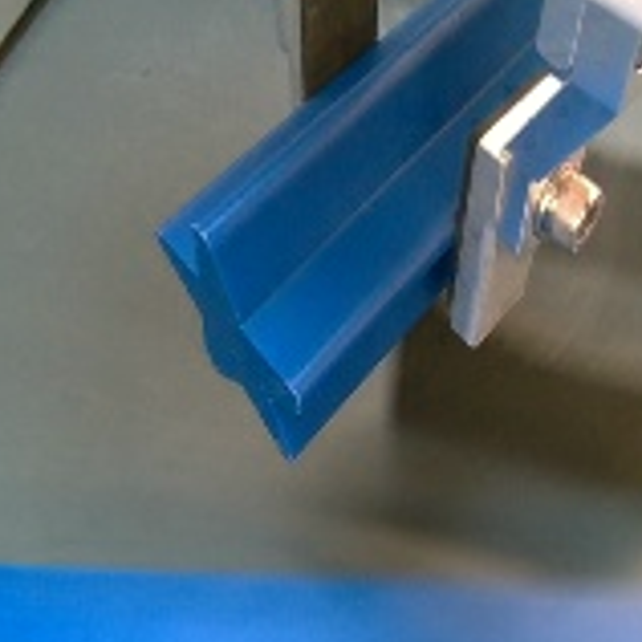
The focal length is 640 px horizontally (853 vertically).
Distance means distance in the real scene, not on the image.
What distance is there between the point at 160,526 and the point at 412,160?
15.2 cm

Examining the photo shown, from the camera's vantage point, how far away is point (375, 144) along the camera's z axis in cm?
13.4

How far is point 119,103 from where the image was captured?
0.348m

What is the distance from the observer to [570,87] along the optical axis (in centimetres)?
11.2

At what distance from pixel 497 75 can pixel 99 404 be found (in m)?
0.187

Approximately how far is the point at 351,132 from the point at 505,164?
0.034 m

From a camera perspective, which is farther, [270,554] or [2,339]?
[2,339]

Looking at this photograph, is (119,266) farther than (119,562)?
Yes

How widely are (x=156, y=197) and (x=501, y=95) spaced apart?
0.207 metres

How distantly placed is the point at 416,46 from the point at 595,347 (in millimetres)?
160

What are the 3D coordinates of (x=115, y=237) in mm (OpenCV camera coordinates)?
(-95, -29, 304)

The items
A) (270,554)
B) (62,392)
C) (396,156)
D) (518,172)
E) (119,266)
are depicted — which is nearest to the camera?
(518,172)

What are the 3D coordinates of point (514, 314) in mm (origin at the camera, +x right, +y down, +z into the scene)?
(82, -2, 267)

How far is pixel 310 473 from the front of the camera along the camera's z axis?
245mm

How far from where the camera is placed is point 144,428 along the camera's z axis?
0.257 m

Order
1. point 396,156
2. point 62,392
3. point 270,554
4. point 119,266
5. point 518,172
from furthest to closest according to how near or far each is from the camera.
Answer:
point 119,266, point 62,392, point 270,554, point 396,156, point 518,172

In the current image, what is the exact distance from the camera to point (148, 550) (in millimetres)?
234

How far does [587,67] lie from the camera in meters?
0.109

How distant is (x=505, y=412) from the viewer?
8.85 inches

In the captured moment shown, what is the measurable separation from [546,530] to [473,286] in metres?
0.135

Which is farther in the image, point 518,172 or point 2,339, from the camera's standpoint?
point 2,339

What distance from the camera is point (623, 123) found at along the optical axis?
0.329 m

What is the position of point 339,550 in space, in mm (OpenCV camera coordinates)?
(7, 63, 231)
